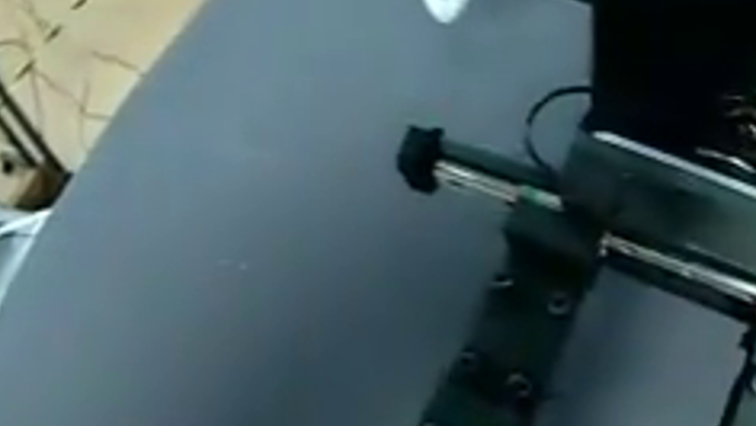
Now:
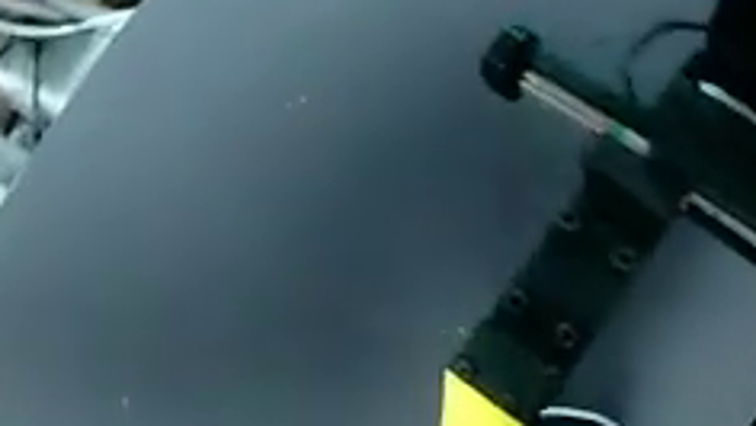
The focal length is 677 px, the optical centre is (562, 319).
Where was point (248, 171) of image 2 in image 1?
[193, 334]
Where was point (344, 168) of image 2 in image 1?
[285, 316]
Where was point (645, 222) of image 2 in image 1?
[571, 269]
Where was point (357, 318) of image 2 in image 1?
out of view
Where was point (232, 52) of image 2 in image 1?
[159, 224]
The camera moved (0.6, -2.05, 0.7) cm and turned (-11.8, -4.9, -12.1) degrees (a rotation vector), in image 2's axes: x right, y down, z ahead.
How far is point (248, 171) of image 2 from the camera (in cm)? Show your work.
Match in image 1: (193, 334)
Lens distortion: too large to triangulate
Estimated depth ≈ 33.5 cm
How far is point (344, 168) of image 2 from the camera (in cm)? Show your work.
Match in image 1: (285, 316)
Lens distortion: too large to triangulate
Estimated depth ≈ 33.5 cm
